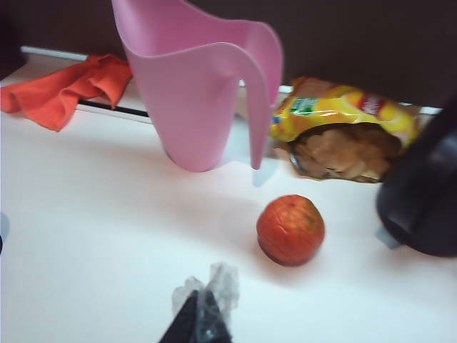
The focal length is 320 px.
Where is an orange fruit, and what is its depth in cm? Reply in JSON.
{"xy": [290, 230], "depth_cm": 32.9}
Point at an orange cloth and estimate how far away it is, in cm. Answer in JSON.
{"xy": [48, 98], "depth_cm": 59.5}
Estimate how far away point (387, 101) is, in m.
0.491
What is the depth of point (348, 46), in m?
0.510
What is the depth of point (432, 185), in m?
0.293
